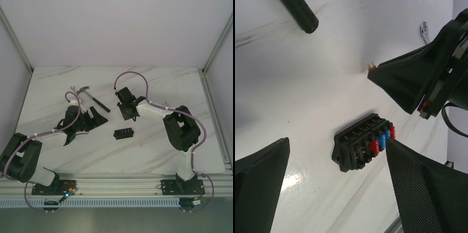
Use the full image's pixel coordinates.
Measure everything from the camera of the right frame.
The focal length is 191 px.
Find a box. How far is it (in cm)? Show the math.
Pixel: (362, 143)
Edges: (350, 126), (374, 156)
Size in the image = sqrt((374 - 350)**2 + (156 - 126)**2) = 38 px
Real size ~ 5.1 cm
Distance = focal length * real size / size in the image = 191 * 5.1 / 38 = 25.6 cm
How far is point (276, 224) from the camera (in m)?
0.192
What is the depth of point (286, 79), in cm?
18.7
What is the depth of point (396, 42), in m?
0.342
